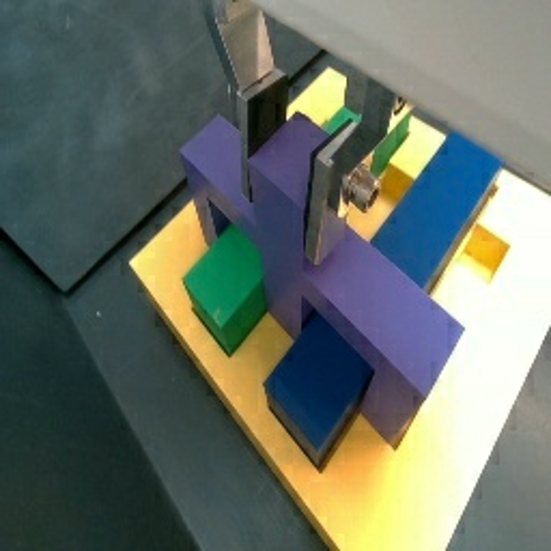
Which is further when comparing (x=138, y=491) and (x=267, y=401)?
(x=138, y=491)

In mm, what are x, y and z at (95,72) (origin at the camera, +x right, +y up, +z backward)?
(-158, 141, -304)

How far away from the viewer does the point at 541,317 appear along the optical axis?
197mm

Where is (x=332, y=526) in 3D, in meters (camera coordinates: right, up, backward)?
(0.031, -0.091, -0.164)

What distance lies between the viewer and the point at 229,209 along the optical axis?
176 mm

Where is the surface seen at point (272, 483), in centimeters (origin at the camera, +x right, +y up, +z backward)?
(0.2, -10.3, -22.4)

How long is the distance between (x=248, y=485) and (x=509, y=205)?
0.760ft

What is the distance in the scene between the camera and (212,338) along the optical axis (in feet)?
0.70

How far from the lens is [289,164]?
0.13 meters

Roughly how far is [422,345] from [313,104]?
22.0cm

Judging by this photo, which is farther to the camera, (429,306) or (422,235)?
(422,235)

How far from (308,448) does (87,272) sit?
24.9 centimetres

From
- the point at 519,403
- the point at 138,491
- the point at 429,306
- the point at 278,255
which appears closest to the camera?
the point at 429,306

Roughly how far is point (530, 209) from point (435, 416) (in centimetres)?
13.8

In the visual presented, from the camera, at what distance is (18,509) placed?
0.456 ft

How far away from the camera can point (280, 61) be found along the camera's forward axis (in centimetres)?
39.2

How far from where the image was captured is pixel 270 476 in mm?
226

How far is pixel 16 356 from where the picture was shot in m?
0.20

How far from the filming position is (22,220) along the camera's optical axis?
285mm

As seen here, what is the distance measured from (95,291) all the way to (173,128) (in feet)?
0.46

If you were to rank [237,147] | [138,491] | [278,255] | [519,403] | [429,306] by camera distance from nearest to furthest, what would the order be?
[429,306], [278,255], [237,147], [138,491], [519,403]

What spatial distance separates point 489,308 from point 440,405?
60 millimetres

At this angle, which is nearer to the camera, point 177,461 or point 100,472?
point 100,472
